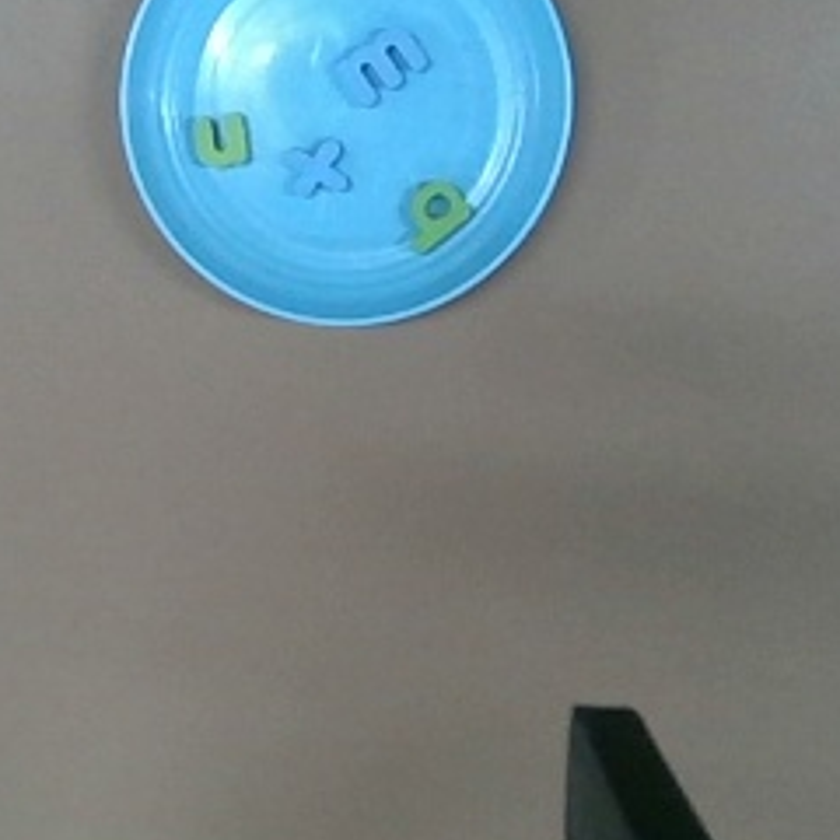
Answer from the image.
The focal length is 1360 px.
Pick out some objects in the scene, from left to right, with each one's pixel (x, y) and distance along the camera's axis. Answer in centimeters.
green plastic letter: [222, 141], 62.2 cm
green plastic letter: [439, 208], 61.7 cm

